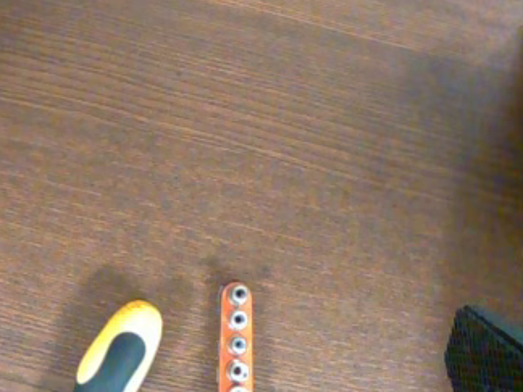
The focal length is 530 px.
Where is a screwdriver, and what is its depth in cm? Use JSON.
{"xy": [110, 368], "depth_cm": 24.6}
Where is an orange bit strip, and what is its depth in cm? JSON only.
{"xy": [236, 360], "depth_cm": 26.3}
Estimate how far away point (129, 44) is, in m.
0.343
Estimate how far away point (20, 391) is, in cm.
26.3
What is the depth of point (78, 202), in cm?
30.2
